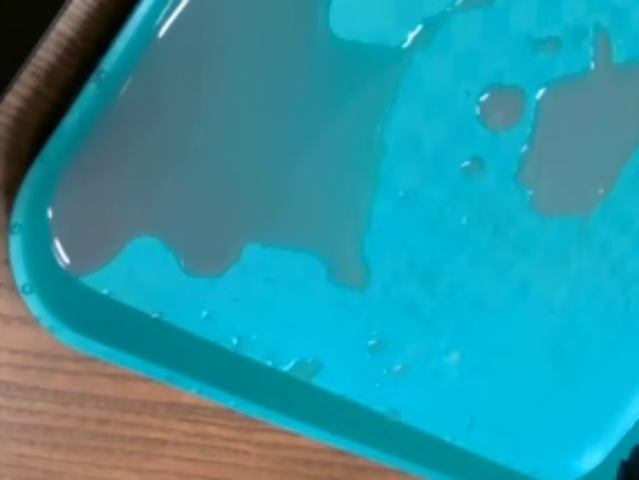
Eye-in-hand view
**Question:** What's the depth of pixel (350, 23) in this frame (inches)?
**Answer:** Approximately 9.3 in

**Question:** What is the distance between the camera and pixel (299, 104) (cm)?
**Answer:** Approximately 24.1 cm

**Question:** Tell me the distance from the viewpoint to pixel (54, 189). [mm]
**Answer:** Approximately 212 mm

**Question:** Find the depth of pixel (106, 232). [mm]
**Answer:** Approximately 228 mm

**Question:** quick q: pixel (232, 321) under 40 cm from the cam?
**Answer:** Yep

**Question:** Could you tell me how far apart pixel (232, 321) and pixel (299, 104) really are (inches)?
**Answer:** Approximately 3.3 in

